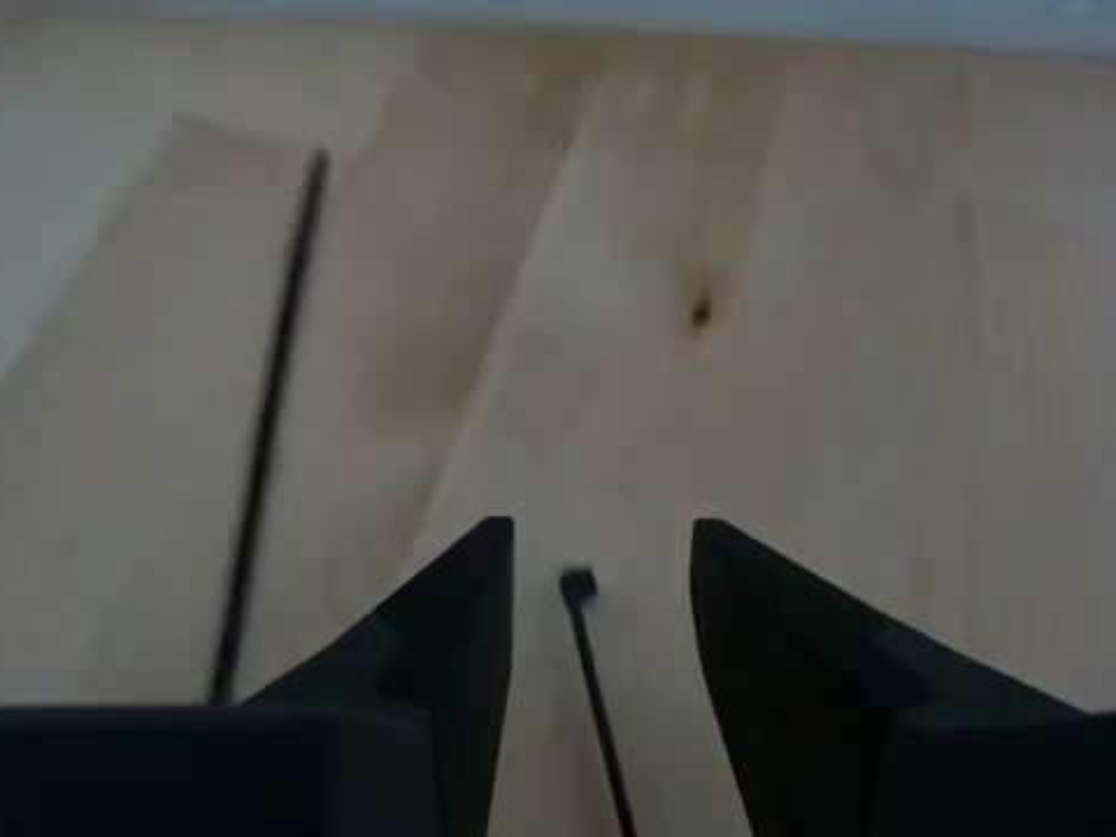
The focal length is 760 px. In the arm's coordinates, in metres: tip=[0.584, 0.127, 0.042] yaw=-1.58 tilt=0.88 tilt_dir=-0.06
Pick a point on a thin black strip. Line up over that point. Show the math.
Thin black strip: pixel (301, 245)
Where the gripper would land: (582, 603)
Offset right in the image ~ -0.059 m
Offset up in the image ~ 0.074 m
Image right, in the arm's axes = (cos(yaw), sin(yaw)) = (cos(-1.58), sin(-1.58)) = (-0.009, -1.000)
Image up, in the arm's axes = (-sin(yaw), cos(yaw)) = (1.000, -0.009)
Move = offset right * image right + offset up * image up = -0.059 * (-0.009, -1.000) + 0.074 * (1.000, -0.009) = (0.075, 0.058) m
New position = tip + move = (0.584, 0.127) + (0.075, 0.058) = (0.659, 0.185) m
Distance to move = sqrt(0.075**2 + 0.058**2) = 0.095 m
Already lined up (within 0.02 m)? 0.095 >= 0.02, so no
